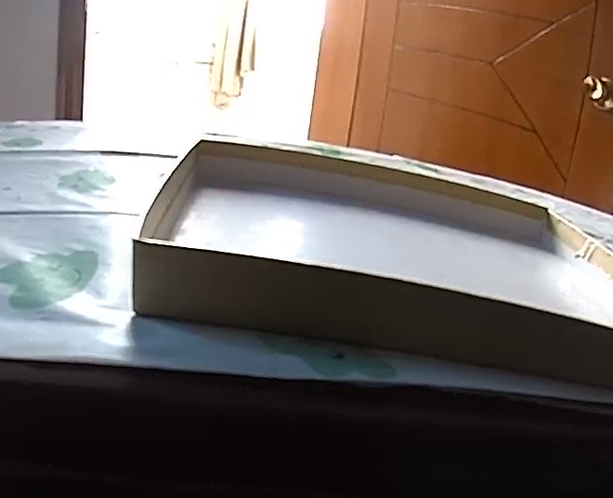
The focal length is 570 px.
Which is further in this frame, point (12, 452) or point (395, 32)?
point (395, 32)

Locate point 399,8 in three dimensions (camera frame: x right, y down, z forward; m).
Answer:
(0.259, -0.619, 1.348)

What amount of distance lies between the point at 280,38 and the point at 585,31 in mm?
2208

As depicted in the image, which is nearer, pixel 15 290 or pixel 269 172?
pixel 15 290

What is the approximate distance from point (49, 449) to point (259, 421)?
0.234ft

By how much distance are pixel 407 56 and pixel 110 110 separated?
1756 mm

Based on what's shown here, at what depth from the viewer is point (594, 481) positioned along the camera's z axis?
0.21 m

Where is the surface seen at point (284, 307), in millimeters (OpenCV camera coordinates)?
(-8, 21, 203)

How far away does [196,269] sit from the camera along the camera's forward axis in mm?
196

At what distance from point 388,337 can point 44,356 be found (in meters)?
0.12

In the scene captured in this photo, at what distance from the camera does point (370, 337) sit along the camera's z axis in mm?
209

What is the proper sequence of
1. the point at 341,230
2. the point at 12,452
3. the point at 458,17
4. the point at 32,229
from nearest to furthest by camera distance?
the point at 12,452 → the point at 32,229 → the point at 341,230 → the point at 458,17

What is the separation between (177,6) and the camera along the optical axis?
263.9 cm

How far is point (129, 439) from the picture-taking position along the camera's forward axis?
168 mm

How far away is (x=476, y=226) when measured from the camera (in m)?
0.45

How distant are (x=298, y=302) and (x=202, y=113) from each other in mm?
2856

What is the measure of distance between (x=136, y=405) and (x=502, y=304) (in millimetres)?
136

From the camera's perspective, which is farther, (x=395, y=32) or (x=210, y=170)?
(x=395, y=32)

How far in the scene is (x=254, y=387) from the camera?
0.17 meters

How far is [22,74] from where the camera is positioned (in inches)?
41.34

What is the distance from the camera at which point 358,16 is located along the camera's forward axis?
57.86 inches

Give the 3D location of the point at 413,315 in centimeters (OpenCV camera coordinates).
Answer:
(4.0, 2.3, 20.6)

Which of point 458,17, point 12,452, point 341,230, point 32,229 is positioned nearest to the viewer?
point 12,452
